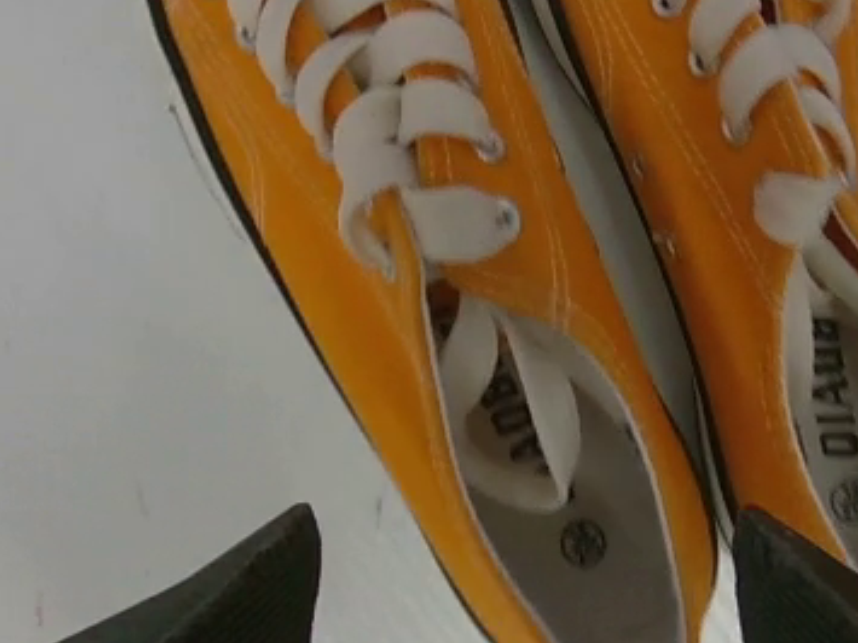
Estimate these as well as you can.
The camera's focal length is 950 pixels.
Laterally, the orange shoe at (329, 8) lies away from the gripper tips by 39mm to the left.
The approach depth from the fingertips to the orange shoe at (329, 8) is about 106mm.
